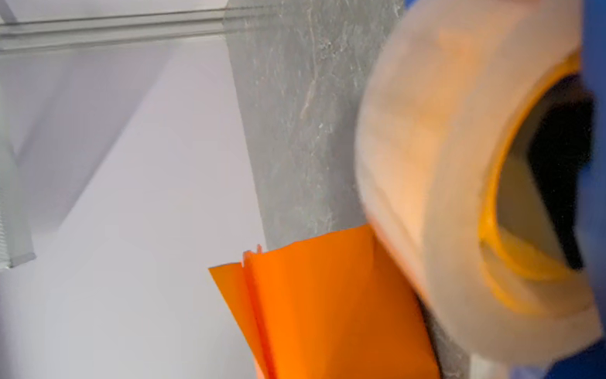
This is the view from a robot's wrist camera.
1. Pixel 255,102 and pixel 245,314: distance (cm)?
45.3 cm
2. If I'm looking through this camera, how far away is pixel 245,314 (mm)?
278 mm
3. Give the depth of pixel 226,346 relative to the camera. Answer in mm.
881 mm
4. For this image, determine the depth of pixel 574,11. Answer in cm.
4.6 cm
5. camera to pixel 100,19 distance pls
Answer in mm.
848 mm
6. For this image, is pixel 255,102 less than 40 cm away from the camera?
nope
